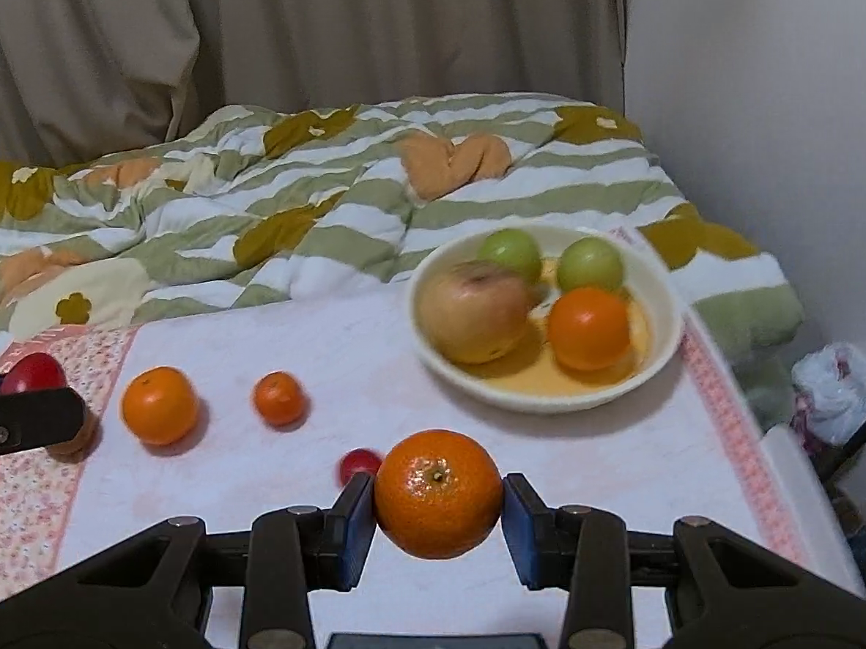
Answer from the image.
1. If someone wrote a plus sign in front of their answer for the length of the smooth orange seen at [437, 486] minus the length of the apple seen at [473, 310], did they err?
Yes
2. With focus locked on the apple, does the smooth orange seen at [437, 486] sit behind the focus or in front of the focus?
In front of the focus
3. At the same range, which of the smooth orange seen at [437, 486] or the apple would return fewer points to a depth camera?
The smooth orange
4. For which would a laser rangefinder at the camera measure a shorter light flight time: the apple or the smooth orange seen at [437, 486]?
The smooth orange
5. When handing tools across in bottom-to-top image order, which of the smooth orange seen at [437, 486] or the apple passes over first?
The smooth orange
